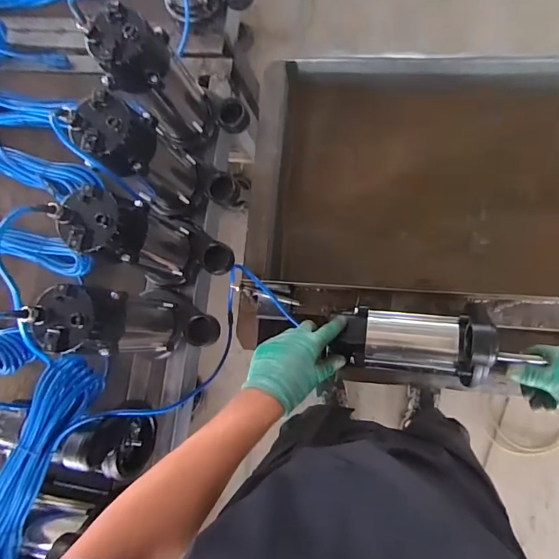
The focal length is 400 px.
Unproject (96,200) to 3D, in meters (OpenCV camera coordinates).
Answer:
(-0.228, -0.101, 0.552)

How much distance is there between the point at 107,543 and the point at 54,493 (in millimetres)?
473

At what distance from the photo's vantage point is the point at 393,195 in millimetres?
822

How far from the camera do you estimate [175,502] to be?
424 mm

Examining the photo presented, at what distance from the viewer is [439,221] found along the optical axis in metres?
0.807

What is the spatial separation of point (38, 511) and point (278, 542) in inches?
21.82

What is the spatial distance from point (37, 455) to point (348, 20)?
1790mm

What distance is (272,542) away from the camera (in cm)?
27.6

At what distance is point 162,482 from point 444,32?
188.9 cm

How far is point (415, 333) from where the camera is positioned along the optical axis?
552mm

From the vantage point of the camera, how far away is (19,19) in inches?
35.07

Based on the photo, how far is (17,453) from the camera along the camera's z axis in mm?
599

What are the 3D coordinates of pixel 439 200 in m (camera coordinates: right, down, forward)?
(0.339, -0.165, 0.800)

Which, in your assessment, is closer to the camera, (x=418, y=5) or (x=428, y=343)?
(x=428, y=343)

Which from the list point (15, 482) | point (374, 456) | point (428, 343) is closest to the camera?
point (374, 456)

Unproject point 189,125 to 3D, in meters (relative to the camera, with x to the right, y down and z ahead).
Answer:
(-0.150, -0.268, 0.734)

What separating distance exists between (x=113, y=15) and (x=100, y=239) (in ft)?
0.999

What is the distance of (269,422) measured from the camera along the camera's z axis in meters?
0.491

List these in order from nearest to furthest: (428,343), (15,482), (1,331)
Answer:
(428,343)
(15,482)
(1,331)

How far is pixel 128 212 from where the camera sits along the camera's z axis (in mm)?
541

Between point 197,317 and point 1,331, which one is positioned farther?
point 1,331

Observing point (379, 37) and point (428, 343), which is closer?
point (428, 343)

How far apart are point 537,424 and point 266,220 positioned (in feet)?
3.835
